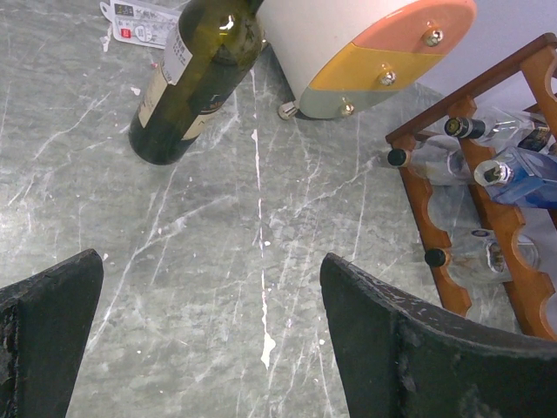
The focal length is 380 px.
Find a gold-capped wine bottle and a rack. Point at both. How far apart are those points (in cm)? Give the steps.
Gold-capped wine bottle: at (214, 43), depth ≈ 29.7 cm
Rack: at (534, 60), depth ≈ 50.5 cm
Gap in the image plane ≈ 43.5 cm
Depth gap = 50.5 − 29.7 = 20.8 cm
Total distance = √(gap in the image plane² + depth gap²) = √(43.5² + 20.8²) = 48.2 cm
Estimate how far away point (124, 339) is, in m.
0.37
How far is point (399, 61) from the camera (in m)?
0.50
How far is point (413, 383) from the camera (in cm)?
7.5
